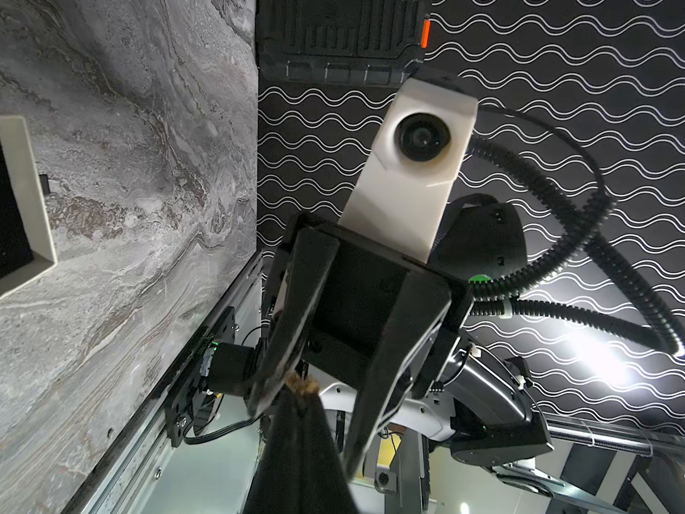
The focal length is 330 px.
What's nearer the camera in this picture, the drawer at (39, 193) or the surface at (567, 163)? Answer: The drawer at (39, 193).
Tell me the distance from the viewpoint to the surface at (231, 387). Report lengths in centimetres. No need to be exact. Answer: 44 cm.
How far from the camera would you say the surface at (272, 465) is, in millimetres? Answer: 69 mm.
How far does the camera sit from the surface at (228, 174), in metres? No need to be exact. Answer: 0.47 m.
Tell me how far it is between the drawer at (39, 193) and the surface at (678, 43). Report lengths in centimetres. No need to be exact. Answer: 82 cm.
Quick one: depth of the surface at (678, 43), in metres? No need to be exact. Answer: 0.54 m.
